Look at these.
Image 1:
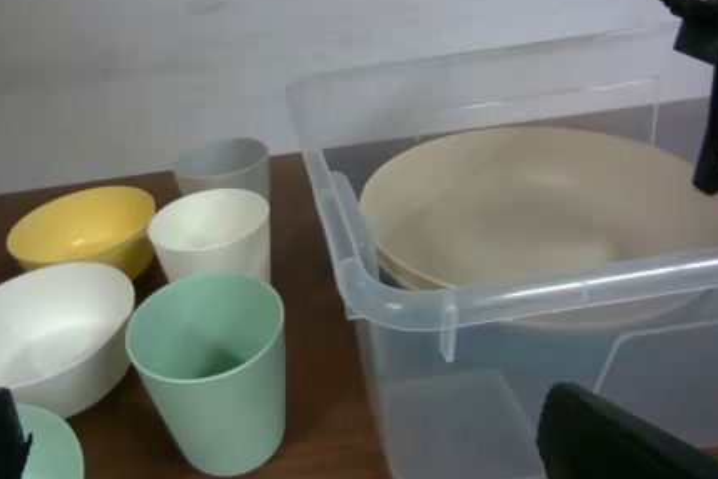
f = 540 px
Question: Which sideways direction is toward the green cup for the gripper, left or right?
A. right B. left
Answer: B

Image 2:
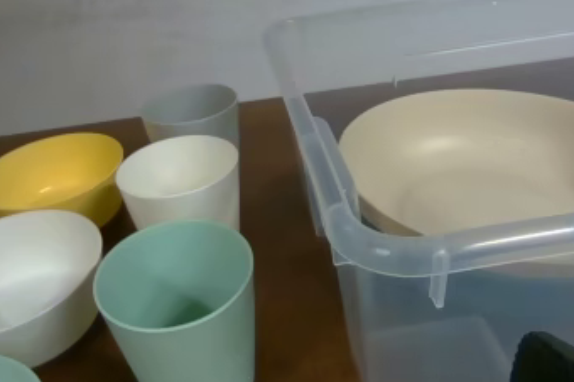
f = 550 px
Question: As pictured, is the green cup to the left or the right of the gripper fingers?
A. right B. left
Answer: B

